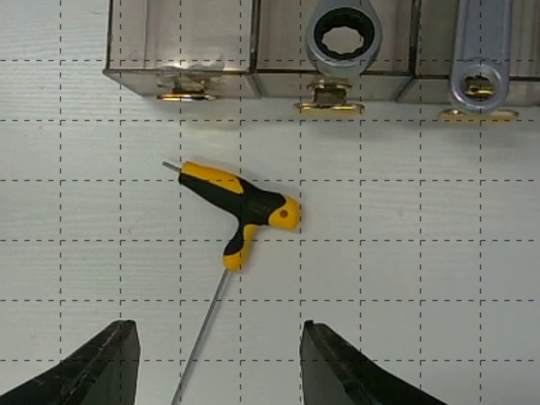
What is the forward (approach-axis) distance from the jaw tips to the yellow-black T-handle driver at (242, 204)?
168 millimetres.
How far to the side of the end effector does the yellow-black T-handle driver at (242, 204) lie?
Right 15 millimetres.
